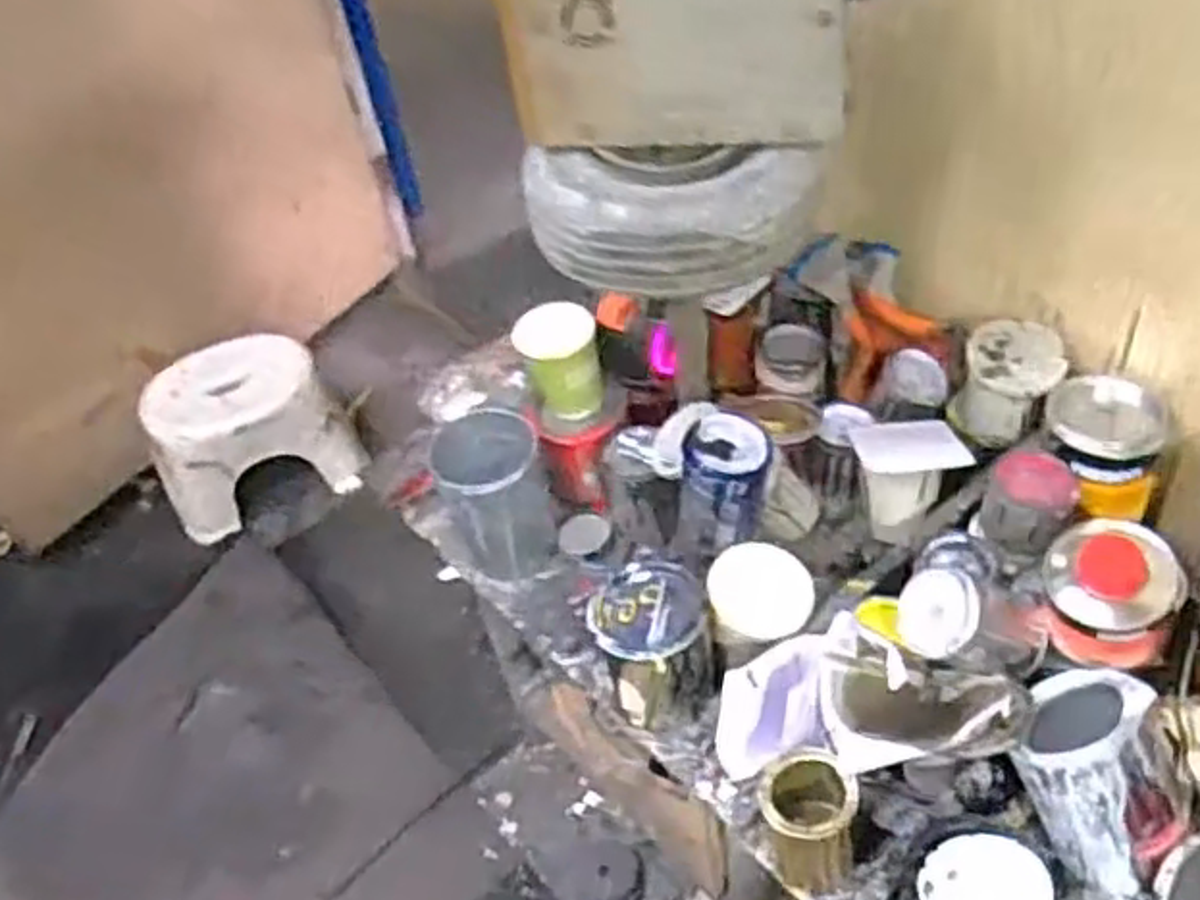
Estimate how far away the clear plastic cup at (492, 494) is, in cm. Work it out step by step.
Edges: (473, 409), (516, 582)
Physical span: about 17.6 cm
Span in pixels = sqrt((516 - 473)^2 + (582 - 409)^2) = 178 px
Focal length: about 1130 px
Distance = focal length * physical span / span in pixels = 1130 * 17.6 / 178 = 111.7 cm
